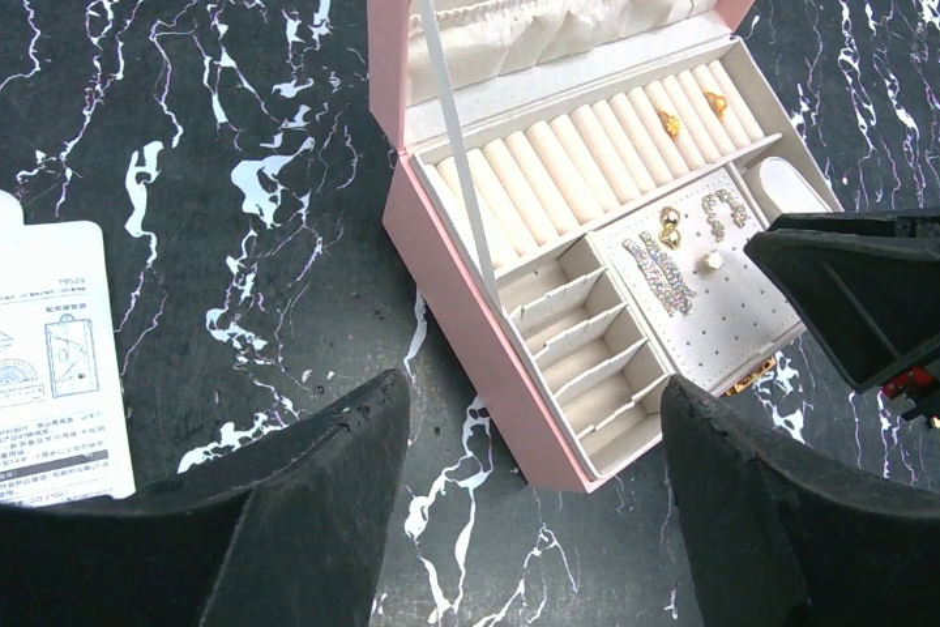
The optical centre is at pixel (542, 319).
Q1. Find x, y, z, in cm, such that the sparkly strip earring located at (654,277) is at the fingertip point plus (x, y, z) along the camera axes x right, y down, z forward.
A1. (5.9, -3.8, 13.3)

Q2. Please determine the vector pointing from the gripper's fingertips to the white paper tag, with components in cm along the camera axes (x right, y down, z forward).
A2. (-20.2, 4.4, 9.0)

